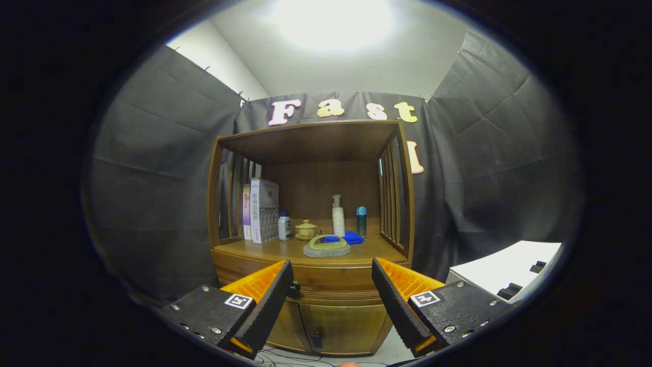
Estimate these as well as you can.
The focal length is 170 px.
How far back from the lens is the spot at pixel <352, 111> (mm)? 1356mm
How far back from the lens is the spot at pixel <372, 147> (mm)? 562mm
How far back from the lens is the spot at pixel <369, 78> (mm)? 1961mm
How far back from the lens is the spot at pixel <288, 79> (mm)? 2139mm
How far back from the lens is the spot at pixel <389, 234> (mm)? 523mm
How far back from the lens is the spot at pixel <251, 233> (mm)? 557mm
